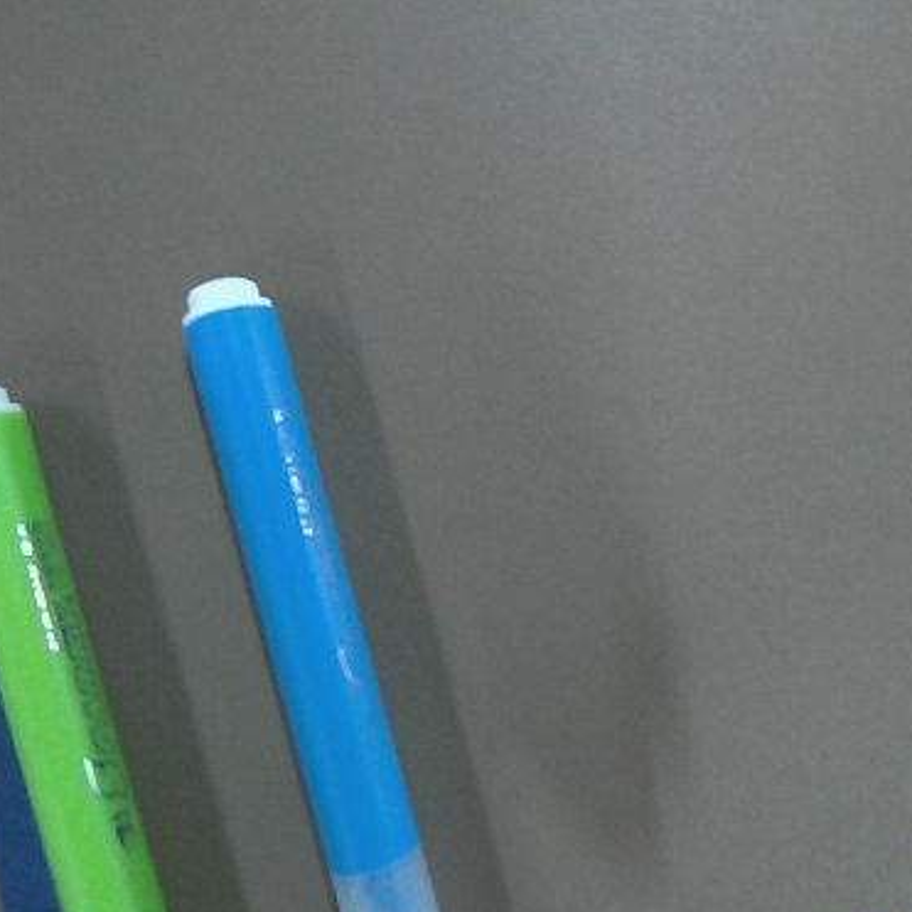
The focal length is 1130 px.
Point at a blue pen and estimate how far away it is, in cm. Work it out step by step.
Position in the image: (242, 367)
Endpoints: (274, 667), (365, 642)
Apparent span = √((365 − 274)² + (667 − 642)²) = 94 px
Physical span ≈ 1.4 cm
Distance from the camera = focal length × physical span ÷ apparent span = 1130 × 1.4 ÷ 94 = 16.8 cm
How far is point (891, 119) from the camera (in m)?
0.19
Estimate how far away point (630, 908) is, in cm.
18.2
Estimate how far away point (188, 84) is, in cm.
19.3
